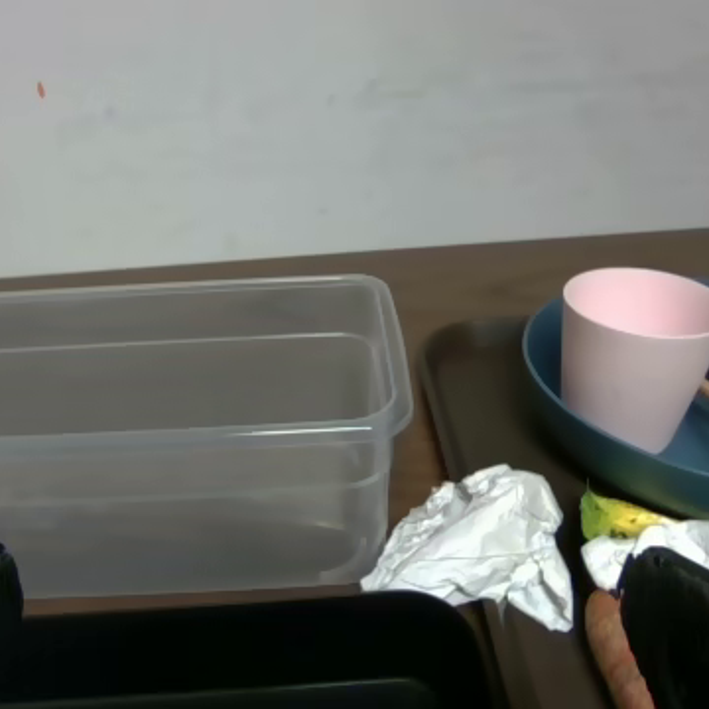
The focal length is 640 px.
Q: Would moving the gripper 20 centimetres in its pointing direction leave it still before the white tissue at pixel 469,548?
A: Nope.
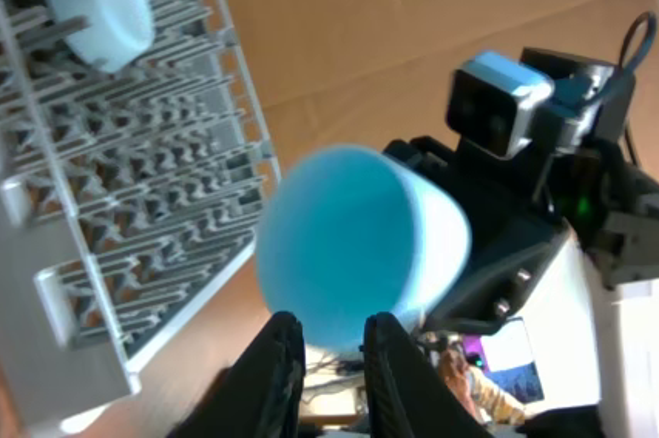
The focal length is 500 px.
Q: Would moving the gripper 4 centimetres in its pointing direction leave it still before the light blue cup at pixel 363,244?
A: Yep.
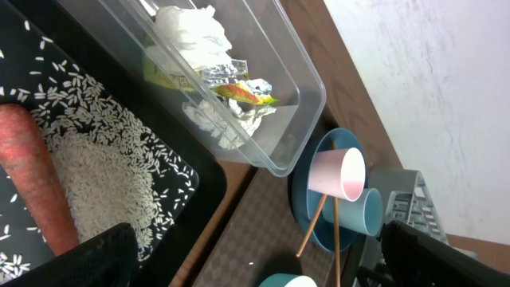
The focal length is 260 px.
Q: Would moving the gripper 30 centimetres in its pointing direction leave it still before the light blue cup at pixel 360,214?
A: Nope.
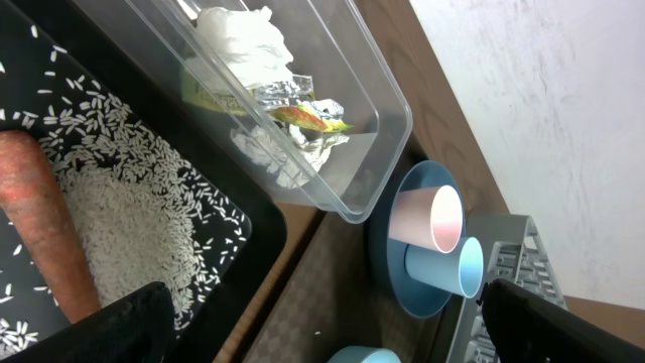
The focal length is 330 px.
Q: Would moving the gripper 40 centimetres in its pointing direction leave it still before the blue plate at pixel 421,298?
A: Nope.
